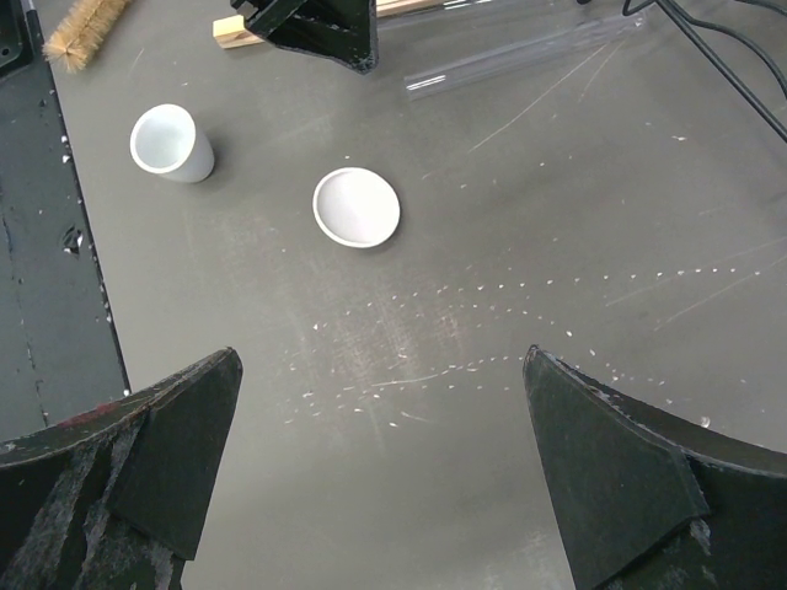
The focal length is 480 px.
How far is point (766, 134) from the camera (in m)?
0.266
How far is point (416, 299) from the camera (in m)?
0.289
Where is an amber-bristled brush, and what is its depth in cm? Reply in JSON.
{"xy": [86, 31], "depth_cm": 35.4}
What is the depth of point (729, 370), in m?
0.250
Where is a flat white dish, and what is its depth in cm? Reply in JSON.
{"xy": [357, 205], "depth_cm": 29.7}
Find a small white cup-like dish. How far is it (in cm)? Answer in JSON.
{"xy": [172, 141], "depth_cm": 30.8}
